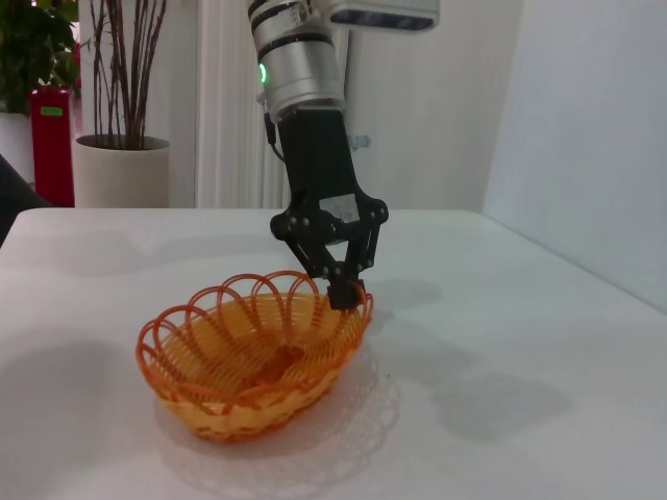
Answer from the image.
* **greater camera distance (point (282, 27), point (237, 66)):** Point (237, 66)
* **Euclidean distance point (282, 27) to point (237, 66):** 1.36 m
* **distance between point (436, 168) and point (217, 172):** 0.78 m
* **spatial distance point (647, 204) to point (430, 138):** 0.69 m
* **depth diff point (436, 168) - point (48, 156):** -1.52 m
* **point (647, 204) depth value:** 0.61 m
